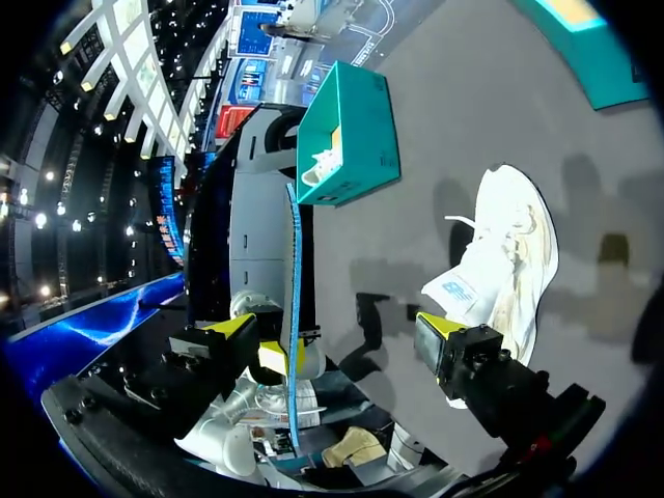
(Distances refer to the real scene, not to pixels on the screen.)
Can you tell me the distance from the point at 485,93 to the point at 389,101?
0.894ft

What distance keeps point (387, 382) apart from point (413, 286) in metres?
0.278

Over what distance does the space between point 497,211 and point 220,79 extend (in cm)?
877.9

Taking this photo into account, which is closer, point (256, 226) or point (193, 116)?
point (256, 226)

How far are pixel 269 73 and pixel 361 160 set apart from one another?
23.076ft

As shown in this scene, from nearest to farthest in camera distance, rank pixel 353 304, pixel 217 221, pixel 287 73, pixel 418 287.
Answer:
pixel 418 287
pixel 353 304
pixel 217 221
pixel 287 73

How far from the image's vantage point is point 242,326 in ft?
0.305

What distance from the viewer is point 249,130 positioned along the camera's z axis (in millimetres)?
2484

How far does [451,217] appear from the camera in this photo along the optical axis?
31.6 centimetres

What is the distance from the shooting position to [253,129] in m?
2.506

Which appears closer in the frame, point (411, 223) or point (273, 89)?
point (411, 223)

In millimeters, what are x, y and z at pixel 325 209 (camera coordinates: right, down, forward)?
(-46, -120, 879)

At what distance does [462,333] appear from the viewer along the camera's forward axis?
0.230 ft

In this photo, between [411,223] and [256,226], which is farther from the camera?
[256,226]

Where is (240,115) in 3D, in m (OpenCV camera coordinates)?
(-2.969, -3.795, 5.548)

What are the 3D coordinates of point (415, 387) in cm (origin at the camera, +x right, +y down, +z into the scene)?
(17.0, 32.1, 37.3)

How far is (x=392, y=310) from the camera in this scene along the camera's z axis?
0.474m

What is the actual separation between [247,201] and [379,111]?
2335mm

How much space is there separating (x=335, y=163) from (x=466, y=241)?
367mm

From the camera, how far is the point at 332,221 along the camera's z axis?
806mm

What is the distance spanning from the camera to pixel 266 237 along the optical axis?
2.529 meters

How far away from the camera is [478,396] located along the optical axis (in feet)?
0.144

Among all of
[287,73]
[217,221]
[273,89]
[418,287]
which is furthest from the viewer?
[273,89]
